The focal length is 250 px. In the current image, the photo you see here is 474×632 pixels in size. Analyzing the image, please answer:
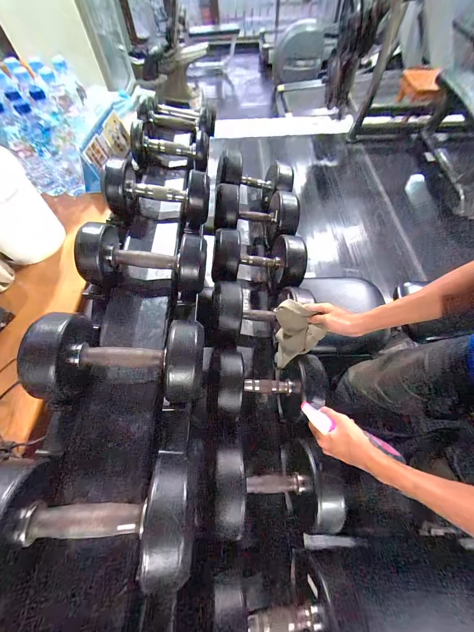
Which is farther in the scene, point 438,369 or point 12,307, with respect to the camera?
point 12,307

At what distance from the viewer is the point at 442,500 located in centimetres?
33.0

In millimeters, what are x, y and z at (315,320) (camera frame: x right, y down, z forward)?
(176, 11, 570)

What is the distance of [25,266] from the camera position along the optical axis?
0.666 m

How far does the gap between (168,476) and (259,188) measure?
109.5 cm

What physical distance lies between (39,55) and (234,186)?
6.492 feet

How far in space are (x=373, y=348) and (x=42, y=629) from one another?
96.2 cm

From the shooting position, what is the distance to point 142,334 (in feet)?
1.614

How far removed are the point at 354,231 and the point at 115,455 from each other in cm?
205.2

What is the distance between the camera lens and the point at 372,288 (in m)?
1.064

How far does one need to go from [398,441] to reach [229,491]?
1.454ft

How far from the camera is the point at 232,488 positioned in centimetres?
49.7

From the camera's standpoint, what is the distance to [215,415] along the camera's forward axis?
54.2 centimetres

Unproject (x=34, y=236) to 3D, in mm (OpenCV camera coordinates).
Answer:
(-513, -201, 642)

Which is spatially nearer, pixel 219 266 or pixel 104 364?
pixel 104 364

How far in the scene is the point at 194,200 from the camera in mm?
591

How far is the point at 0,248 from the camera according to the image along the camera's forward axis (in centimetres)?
59.5

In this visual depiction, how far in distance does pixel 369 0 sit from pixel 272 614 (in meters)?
3.113

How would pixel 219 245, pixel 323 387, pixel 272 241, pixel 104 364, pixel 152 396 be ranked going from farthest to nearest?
pixel 272 241 → pixel 219 245 → pixel 323 387 → pixel 152 396 → pixel 104 364

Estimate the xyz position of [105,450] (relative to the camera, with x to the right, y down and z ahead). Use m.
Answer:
(-0.203, 0.207, 0.391)

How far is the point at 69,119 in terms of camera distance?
0.764 m

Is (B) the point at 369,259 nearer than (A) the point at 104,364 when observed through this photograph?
No

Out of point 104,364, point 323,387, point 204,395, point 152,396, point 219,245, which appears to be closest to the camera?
point 104,364
